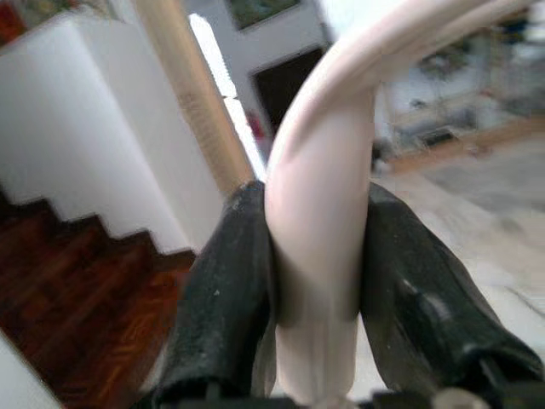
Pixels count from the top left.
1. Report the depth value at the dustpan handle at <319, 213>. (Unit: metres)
0.06
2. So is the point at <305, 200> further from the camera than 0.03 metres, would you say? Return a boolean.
True
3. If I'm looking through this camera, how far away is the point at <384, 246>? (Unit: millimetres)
65
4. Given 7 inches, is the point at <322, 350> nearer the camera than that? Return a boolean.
True
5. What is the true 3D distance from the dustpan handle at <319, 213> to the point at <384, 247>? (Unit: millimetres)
14
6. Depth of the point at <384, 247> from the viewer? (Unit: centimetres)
7
